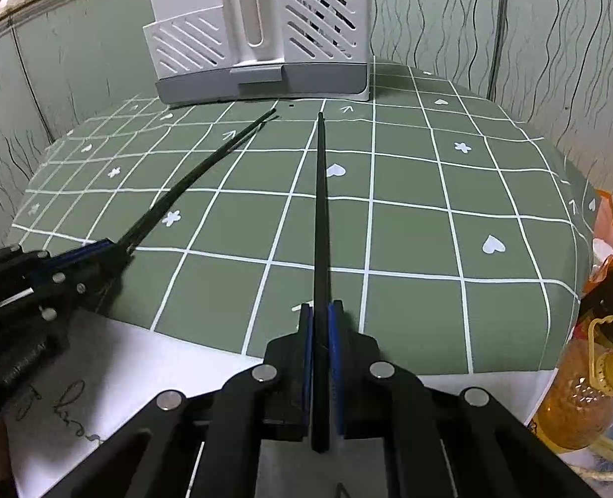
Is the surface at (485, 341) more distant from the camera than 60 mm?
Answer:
yes
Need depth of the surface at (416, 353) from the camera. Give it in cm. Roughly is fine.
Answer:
12 cm
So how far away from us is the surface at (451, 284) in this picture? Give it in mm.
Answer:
136 mm
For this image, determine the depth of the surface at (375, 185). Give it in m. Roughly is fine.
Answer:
0.19 m
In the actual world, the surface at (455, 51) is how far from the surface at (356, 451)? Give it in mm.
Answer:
647 mm
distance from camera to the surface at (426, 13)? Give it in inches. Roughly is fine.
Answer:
17 in
